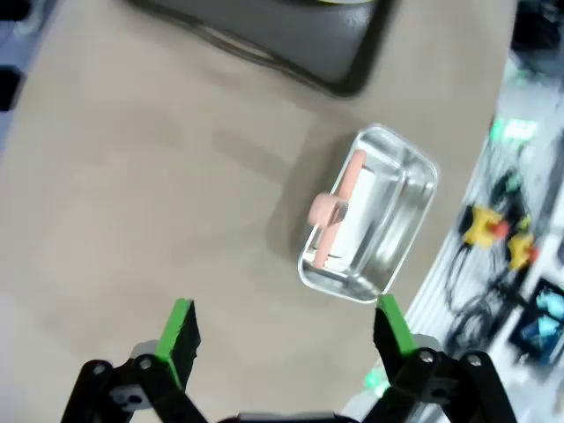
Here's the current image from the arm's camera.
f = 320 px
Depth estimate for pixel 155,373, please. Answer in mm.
92 mm
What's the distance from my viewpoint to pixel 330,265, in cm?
39.9 cm
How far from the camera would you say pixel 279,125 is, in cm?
34.0 cm
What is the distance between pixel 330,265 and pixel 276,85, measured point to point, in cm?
22.7 cm
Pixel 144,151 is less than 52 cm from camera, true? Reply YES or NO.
YES
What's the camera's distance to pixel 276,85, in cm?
32.7 cm
